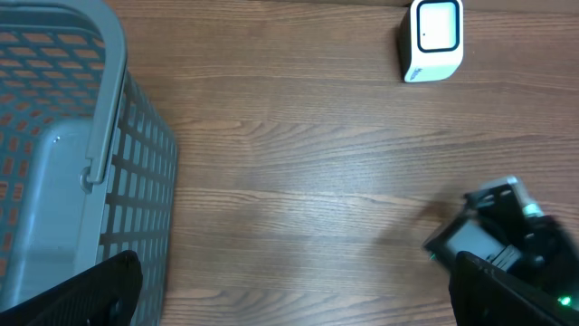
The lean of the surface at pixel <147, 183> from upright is 6 degrees.
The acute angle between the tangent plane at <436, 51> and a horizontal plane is 18 degrees.
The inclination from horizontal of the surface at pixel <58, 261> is 1 degree.
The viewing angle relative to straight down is 12 degrees.
